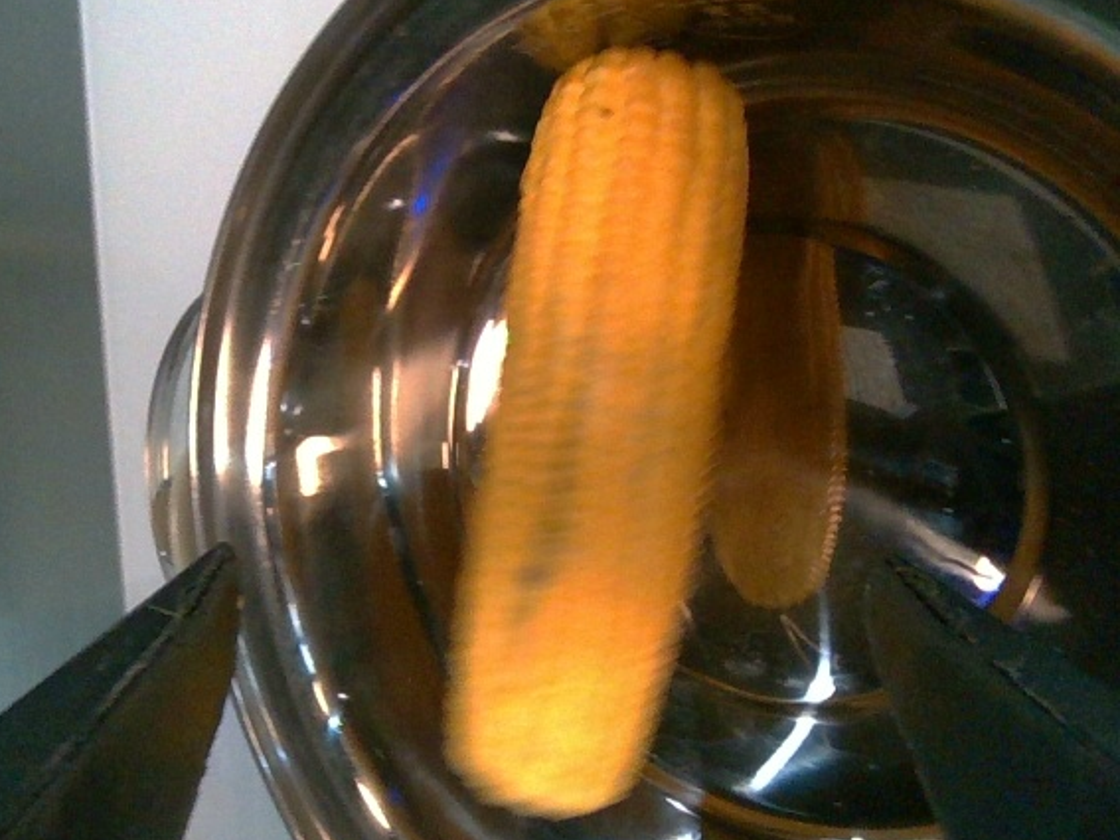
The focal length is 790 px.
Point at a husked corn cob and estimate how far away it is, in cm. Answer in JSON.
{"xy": [573, 584], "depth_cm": 15.9}
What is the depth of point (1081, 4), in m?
0.092
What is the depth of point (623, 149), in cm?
14.8
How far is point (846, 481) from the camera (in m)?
0.202
